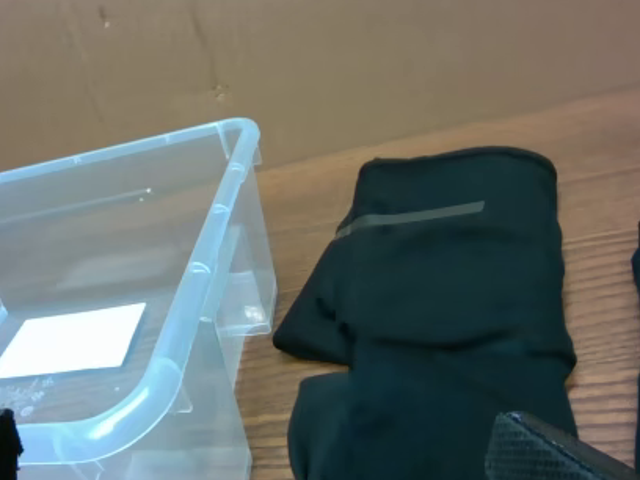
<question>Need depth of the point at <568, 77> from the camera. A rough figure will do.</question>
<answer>604mm</answer>
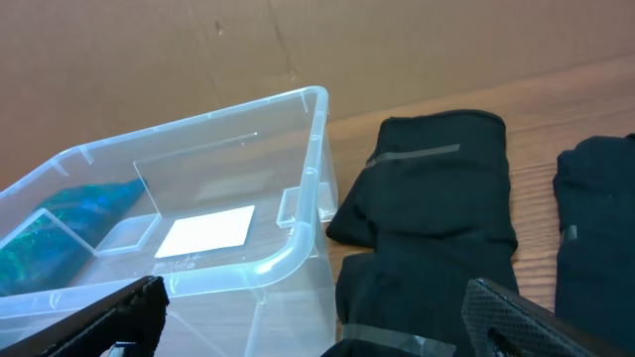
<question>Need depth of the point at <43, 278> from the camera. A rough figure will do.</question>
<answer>380mm</answer>
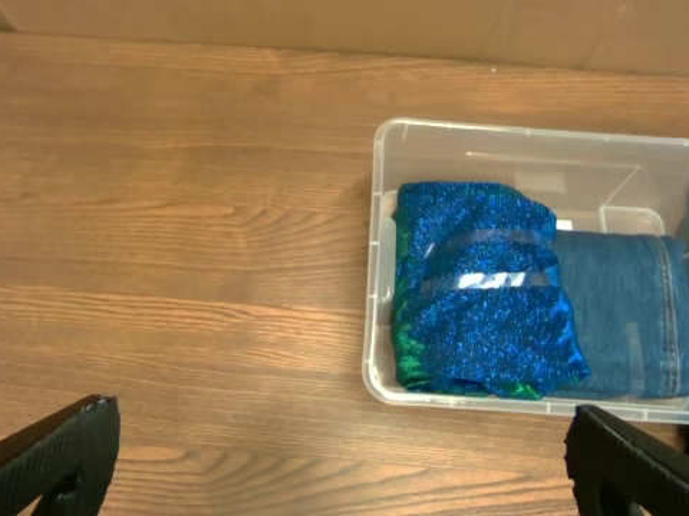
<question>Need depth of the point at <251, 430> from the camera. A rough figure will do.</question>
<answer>499mm</answer>
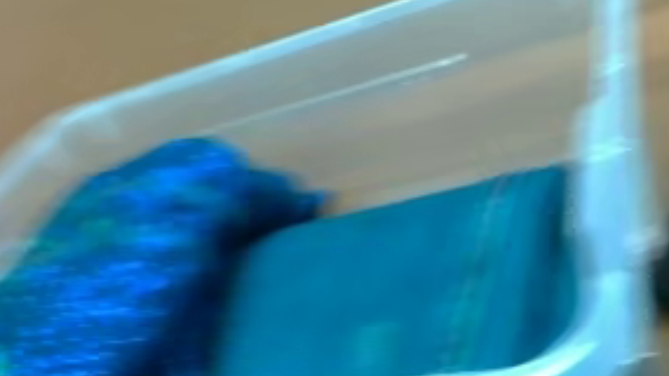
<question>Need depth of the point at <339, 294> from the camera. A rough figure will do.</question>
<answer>327mm</answer>
